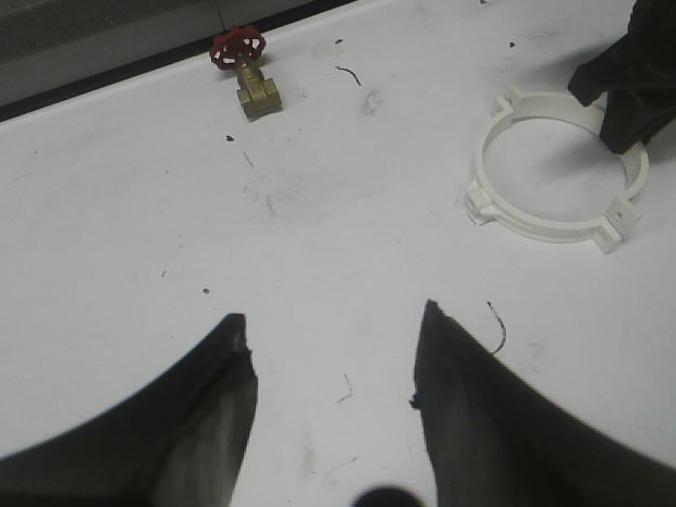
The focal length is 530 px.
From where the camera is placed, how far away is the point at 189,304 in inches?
15.35

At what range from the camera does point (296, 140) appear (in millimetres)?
450

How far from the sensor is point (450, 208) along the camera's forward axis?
16.03 inches

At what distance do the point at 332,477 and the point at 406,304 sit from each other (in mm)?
120

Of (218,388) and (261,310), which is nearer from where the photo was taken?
(218,388)

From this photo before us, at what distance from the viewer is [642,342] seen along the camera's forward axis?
34.7 cm

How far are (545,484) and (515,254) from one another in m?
0.337

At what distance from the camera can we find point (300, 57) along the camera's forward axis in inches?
19.49

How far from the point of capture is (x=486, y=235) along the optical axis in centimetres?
39.3

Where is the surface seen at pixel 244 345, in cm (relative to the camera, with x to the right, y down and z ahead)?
(-2.0, 2.0, 11.8)

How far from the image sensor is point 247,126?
0.462 metres

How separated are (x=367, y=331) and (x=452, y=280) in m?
0.071

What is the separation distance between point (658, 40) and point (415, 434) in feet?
0.918

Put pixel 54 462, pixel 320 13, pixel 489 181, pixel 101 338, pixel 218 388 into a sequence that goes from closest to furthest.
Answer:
pixel 54 462
pixel 218 388
pixel 101 338
pixel 489 181
pixel 320 13

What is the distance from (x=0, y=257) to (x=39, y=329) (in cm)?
7.8

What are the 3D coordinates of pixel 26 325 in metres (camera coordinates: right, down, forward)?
(-0.225, 0.052, 0.393)

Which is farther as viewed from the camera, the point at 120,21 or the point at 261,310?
the point at 120,21

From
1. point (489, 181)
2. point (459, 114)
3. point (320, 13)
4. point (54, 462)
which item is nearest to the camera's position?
point (54, 462)

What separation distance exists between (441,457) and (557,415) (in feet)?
0.103

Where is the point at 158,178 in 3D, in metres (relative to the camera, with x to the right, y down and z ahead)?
(-0.150, -0.062, 0.444)

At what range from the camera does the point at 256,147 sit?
0.451 meters

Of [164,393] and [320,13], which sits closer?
[164,393]

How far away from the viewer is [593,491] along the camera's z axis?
0.195ft
